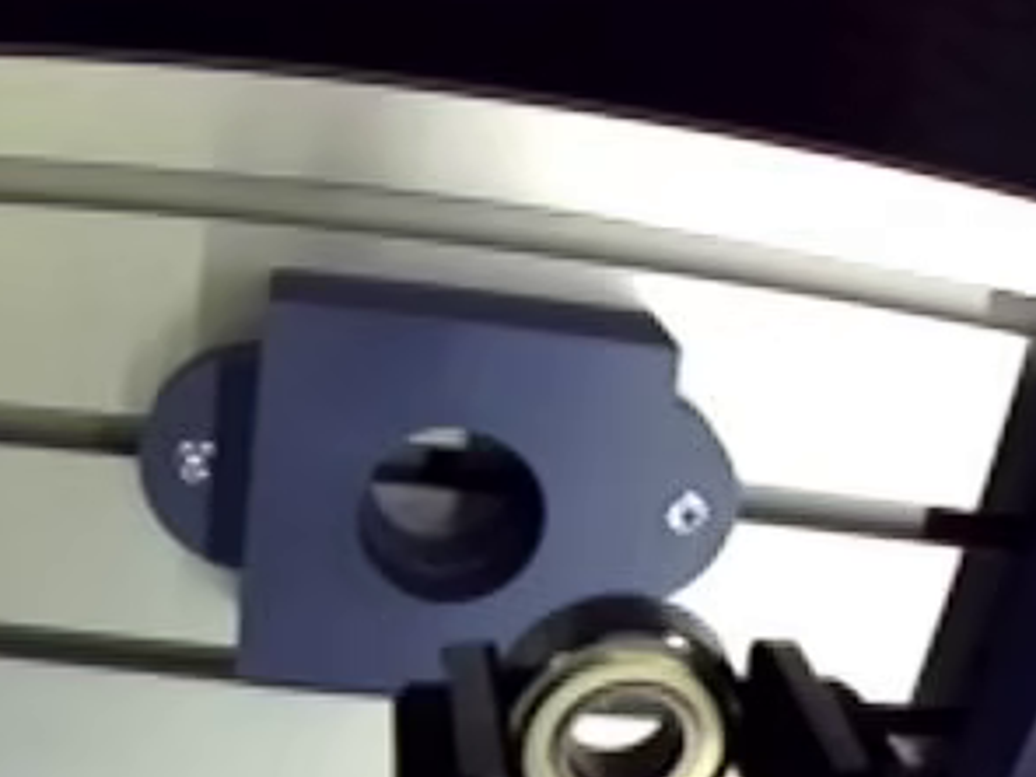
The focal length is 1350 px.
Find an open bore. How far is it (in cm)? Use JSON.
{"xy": [453, 519], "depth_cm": 26.3}
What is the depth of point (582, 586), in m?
0.253
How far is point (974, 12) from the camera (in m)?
0.233
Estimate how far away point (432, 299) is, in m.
0.242
